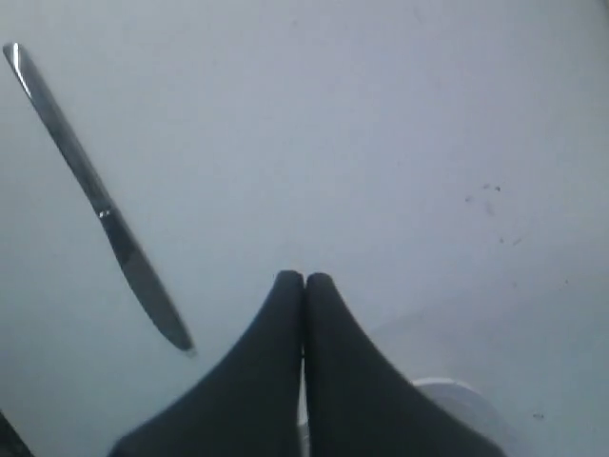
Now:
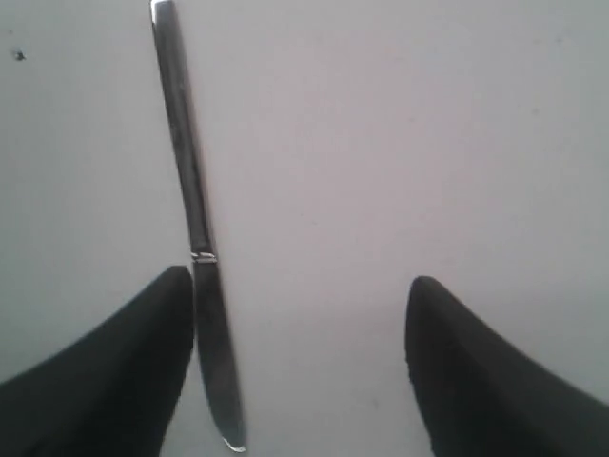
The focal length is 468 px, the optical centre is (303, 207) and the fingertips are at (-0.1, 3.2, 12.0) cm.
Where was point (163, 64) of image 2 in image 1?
[29, 88]
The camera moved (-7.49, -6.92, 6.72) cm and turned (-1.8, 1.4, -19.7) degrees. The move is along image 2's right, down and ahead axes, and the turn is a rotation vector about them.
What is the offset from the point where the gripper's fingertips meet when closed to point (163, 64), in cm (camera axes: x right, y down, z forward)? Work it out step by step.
Same point in image 1: (29, 88)
Lens distortion: small
Corrected for the turn = (29, 88) rotated by (1.8, -1.4, 19.7) degrees = (71, -19)
Shift in x = 71 - 163 = -92 px
Pixels from centre = 71 - 303 = -232 px
Depth = (focal length * move right - pixels from centre * move ahead) / shift = (468 * (-7.49) - (-232) * 6.72) / (-92) = (-3505.32 - (-1559.04)) / (-92) = -1946.28 / (-92) = 21.2 cm
Right of the camera = (x - centre x) * depth / focal length = (163 - 303) * 21.2 / 468 = -6.3 cm
Down from the camera = (y - centre y) * depth / focal length = (64 - 207) * 21.2 / 468 = -6.5 cm
Offset = (right, down, depth) - fingertips = (-6.3, -6.5, 21.2) - (-0.1, 3.2, 12.0) = (-6.2, -9.7, 9.2) cm
If I closed now, would that point be between the fingertips? no
